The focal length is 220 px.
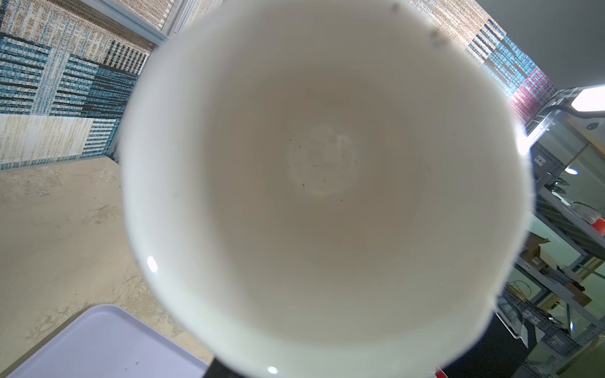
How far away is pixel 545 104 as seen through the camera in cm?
66.5

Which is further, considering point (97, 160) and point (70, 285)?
point (97, 160)

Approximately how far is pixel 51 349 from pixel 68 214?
0.269 meters

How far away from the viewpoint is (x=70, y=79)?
464mm

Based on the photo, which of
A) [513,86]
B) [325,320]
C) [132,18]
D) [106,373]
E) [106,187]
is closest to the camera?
[325,320]

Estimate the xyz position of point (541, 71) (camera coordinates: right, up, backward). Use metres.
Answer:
(0.665, 0.307, -0.640)

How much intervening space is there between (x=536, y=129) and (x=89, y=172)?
4.101 ft

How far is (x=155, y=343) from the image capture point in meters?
0.370

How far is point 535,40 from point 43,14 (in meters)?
1.113

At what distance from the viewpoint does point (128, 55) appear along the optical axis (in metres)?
0.554

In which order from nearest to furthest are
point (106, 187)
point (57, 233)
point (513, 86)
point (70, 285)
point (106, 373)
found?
point (106, 373)
point (70, 285)
point (57, 233)
point (106, 187)
point (513, 86)

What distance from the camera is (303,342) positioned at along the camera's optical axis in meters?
0.062

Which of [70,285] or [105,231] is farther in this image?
[105,231]

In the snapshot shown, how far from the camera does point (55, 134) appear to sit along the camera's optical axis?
49.9 cm

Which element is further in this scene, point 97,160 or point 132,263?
point 97,160

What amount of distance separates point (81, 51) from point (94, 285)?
465 mm

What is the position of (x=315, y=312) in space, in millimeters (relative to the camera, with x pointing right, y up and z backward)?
(4, -37, -71)

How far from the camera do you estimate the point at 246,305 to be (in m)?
0.066

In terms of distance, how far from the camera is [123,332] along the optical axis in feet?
1.155

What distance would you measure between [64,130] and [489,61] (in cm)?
113.8

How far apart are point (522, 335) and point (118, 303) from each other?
3.011 feet

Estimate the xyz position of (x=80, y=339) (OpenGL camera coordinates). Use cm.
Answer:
(-32.6, -20.8, -31.1)

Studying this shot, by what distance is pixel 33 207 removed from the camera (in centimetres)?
40.4
